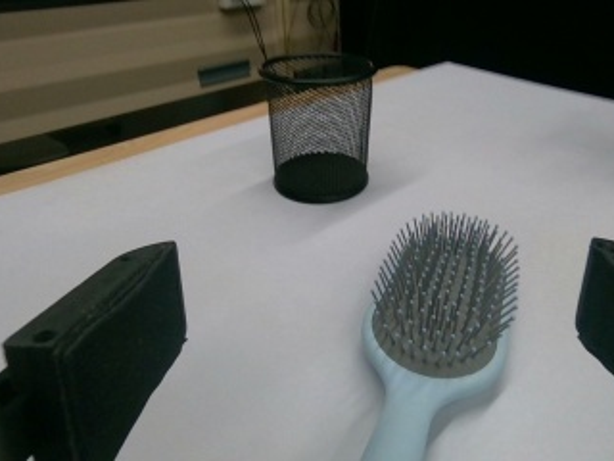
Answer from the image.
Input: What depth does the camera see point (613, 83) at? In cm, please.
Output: Estimated at 84 centimeters.
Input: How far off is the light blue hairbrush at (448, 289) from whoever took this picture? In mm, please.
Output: Approximately 205 millimeters.
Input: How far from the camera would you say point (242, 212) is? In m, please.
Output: 0.33 meters or so.
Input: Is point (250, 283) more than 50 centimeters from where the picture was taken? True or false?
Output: False.
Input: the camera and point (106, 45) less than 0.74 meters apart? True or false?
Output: False.
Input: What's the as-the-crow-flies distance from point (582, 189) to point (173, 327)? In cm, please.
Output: Looks like 36 centimeters.
